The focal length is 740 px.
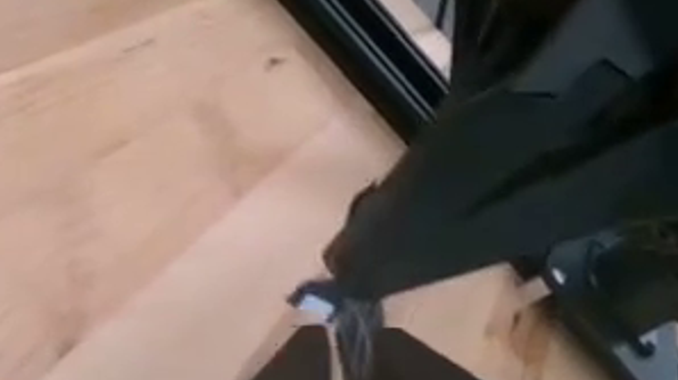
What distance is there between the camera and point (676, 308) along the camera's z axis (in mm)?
441

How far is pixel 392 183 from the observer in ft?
0.393

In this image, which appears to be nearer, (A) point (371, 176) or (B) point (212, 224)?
(B) point (212, 224)

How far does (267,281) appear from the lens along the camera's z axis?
11.80 inches

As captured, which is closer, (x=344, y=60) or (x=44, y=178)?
(x=44, y=178)

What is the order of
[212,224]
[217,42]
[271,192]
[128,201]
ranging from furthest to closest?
[217,42], [271,192], [212,224], [128,201]

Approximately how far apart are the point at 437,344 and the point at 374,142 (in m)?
0.127

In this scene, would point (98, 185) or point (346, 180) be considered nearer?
point (98, 185)

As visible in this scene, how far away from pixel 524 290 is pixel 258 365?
22.2cm

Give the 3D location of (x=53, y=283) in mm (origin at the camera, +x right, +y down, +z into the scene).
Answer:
(-91, 30, 229)

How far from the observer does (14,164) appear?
24.5cm

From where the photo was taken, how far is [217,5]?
396 millimetres

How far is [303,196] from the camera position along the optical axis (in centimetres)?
35.0

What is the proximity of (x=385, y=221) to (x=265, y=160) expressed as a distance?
23.9cm

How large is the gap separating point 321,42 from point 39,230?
0.818 feet

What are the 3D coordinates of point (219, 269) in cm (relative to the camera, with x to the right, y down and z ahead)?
(-4.7, 3.1, 28.3)

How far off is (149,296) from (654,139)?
0.604 feet

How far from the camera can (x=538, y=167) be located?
0.381ft

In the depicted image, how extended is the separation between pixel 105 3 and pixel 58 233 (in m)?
0.133

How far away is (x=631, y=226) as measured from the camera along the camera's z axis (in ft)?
0.389

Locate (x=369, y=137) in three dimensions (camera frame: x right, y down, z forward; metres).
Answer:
(0.017, -0.029, 0.428)

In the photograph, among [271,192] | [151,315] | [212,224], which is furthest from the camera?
[271,192]

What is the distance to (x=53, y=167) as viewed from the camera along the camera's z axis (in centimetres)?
25.6
